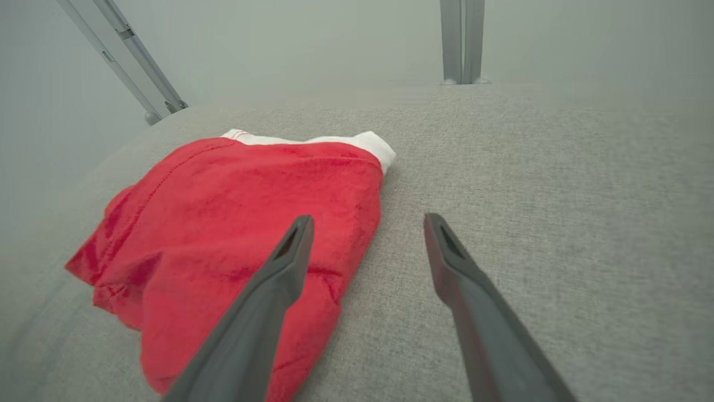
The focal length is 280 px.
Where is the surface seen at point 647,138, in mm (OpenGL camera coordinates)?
(203, 43, -184)

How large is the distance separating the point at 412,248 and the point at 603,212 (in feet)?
0.360

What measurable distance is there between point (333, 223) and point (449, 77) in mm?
558

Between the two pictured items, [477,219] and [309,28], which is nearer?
[477,219]

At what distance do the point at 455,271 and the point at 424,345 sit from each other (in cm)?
7.0

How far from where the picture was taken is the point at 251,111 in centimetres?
40.0

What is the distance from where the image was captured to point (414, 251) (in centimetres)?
16.5

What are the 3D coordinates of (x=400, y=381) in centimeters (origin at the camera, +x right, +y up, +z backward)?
(2.0, -8.3, -12.3)

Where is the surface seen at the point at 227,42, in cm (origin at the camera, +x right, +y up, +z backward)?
(-36.4, 43.9, -75.5)

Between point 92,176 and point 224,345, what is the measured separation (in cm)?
51.8

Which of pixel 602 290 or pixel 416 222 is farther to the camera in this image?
pixel 416 222

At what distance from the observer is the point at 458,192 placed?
18.7 cm

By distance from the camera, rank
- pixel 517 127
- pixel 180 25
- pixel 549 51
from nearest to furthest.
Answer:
pixel 517 127, pixel 549 51, pixel 180 25

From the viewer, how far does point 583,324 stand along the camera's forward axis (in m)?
0.119

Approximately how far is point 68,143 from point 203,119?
711 millimetres

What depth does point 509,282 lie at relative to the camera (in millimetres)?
139

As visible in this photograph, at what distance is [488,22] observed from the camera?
0.492 meters

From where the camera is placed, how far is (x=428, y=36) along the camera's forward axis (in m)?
0.549

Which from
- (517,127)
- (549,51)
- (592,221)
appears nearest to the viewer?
(592,221)

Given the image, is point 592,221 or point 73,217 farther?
point 73,217

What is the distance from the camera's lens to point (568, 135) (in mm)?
203

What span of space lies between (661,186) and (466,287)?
17.2 centimetres

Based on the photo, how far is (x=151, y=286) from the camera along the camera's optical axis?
0.447 ft
